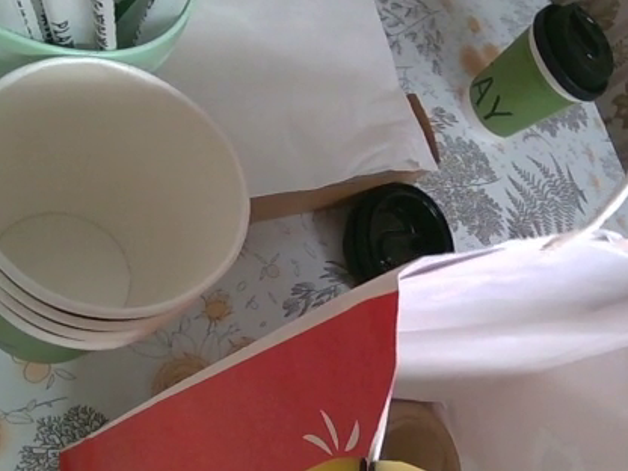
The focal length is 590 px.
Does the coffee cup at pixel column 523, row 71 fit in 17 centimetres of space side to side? Yes
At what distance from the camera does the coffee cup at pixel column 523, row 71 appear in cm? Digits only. 49.7
